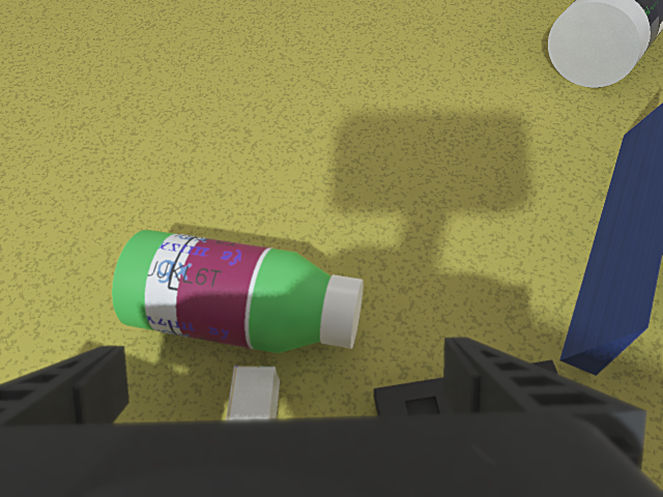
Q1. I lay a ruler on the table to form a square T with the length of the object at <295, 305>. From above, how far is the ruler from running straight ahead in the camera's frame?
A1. 12°.

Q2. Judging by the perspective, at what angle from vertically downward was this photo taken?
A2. 34°.

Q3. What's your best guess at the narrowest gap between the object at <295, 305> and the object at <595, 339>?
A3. 91 mm.

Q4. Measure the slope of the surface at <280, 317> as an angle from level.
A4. 50°.

